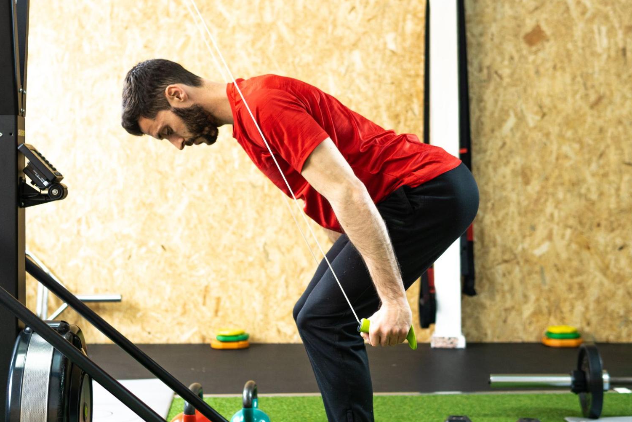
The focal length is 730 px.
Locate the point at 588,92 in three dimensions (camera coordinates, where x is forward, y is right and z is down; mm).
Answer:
(4218, 1535, -667)

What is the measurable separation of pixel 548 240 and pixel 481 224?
389 millimetres

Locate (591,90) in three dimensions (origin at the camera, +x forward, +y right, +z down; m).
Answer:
(4.22, 1.56, -0.68)

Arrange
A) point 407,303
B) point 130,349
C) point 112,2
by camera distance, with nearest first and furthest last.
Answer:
point 407,303 → point 130,349 → point 112,2

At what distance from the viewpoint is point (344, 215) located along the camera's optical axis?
155cm

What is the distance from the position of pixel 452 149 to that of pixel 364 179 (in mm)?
2231

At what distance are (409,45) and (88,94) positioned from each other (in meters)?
1.84

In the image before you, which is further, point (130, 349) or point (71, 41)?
point (71, 41)

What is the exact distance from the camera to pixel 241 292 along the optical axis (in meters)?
4.19

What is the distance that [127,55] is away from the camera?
4.10 meters

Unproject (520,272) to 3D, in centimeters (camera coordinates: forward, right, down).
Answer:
(426, 116, 35)

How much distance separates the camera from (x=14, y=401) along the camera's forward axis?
4.72 feet

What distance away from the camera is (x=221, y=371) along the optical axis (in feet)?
11.6

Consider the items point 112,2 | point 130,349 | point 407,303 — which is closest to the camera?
point 407,303

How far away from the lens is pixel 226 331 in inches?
160

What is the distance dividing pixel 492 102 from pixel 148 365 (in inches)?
115

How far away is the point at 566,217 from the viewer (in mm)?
4248

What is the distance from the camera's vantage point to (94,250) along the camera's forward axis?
413cm

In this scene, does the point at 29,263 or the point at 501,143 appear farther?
the point at 501,143

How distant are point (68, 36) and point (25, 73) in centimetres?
271

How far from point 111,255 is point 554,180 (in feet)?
8.38

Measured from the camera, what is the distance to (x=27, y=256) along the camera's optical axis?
176cm

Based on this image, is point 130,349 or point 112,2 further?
point 112,2
